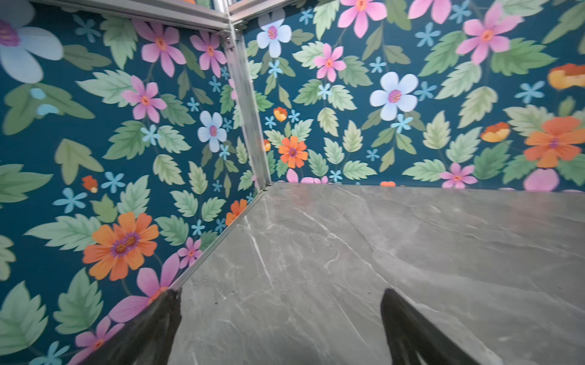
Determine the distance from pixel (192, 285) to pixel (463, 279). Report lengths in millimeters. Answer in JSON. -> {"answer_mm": 370}
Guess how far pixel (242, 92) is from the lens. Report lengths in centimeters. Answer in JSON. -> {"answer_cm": 53.8}
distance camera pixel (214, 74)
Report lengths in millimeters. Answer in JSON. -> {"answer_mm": 476}
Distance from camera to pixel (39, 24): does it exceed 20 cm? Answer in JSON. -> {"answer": true}
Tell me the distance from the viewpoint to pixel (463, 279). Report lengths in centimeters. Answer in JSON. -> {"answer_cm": 24.9}
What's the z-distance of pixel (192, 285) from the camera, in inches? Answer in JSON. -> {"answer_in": 12.5}
